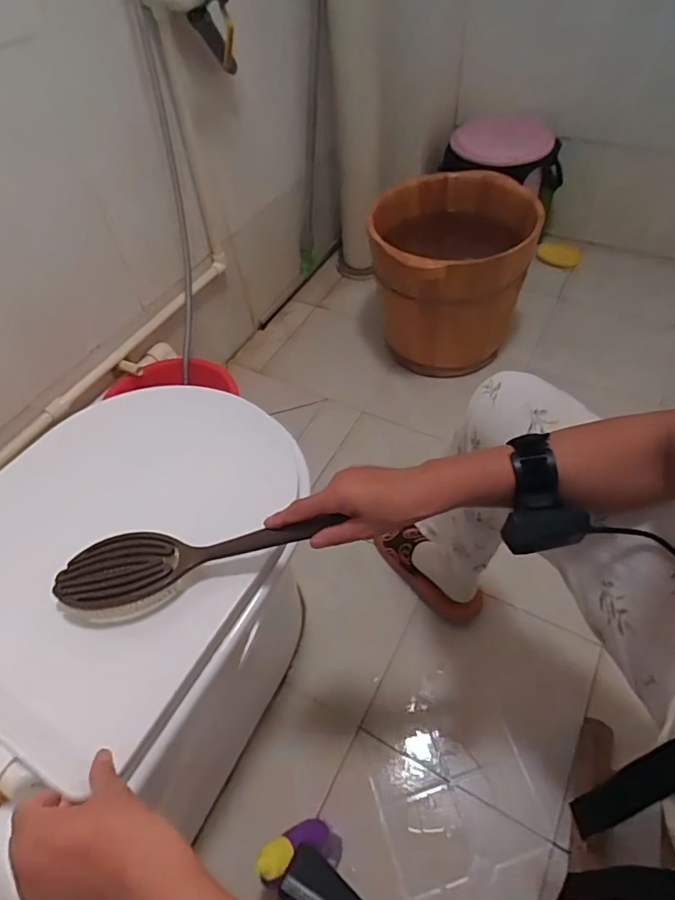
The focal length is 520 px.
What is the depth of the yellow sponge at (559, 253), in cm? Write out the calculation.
Opposite edges: (537, 249), (580, 260)
True size across the view ≈ 13.6 cm
Apparent size = √((580 - 537)² + (260 - 249)²) = 44 px
Distance = focal length × true size / apparent size = 520 × 13.6 / 44 = 160.7 cm
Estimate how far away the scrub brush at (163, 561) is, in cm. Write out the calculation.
Opposite edges: (85, 621), (328, 514)
True size across the view ≈ 25.8 cm
Apparent size = √((328 - 85)² + (621 - 514)²) = 266 px
Distance = focal length × true size / apparent size = 520 × 25.8 / 266 = 50.4 cm
